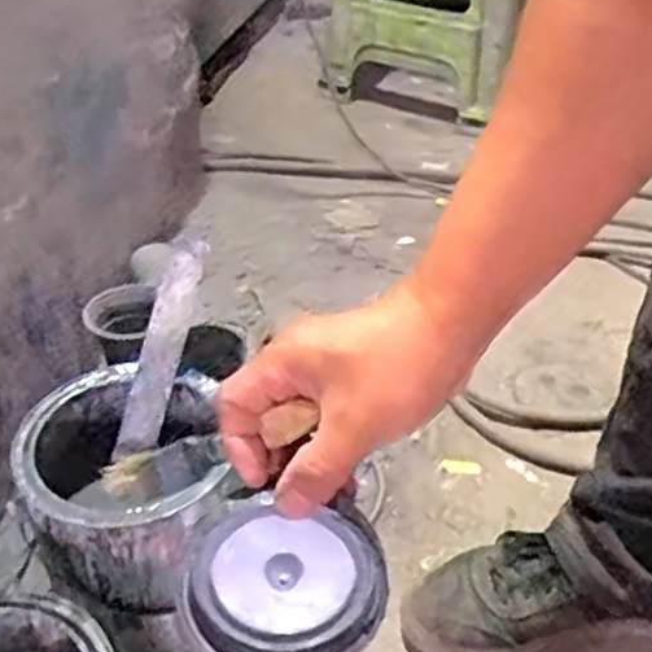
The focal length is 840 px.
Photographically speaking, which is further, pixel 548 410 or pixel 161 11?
pixel 161 11

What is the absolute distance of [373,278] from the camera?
122.2 cm

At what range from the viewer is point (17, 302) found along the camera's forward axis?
0.826 m

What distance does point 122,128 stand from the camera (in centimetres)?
103.7

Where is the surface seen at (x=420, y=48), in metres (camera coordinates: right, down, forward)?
(0.186, -0.544, 1.639)

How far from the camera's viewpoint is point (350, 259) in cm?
124.7

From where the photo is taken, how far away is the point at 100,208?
38.71 inches

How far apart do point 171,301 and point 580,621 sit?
17.49 inches

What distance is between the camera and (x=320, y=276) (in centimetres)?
124.1

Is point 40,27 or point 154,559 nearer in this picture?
point 154,559

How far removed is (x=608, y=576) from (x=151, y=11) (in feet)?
2.819

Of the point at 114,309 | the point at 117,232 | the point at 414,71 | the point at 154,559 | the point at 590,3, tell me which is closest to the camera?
the point at 590,3

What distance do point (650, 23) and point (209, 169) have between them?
1184 mm

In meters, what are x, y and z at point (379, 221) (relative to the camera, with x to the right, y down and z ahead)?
(0.087, -0.170, 1.360)

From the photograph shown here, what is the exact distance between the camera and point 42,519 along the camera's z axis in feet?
1.965

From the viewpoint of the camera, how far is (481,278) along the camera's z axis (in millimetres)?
368

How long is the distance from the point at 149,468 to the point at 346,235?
33.34 inches

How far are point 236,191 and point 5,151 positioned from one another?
64.1 cm

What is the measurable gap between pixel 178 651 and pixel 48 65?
0.583 m

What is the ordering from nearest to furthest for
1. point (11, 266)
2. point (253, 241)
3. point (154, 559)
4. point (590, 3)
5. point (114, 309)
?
point (590, 3) → point (154, 559) → point (11, 266) → point (114, 309) → point (253, 241)

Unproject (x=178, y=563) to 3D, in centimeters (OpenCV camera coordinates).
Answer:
(-10.9, 17.6, 62.8)

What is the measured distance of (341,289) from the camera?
1219mm
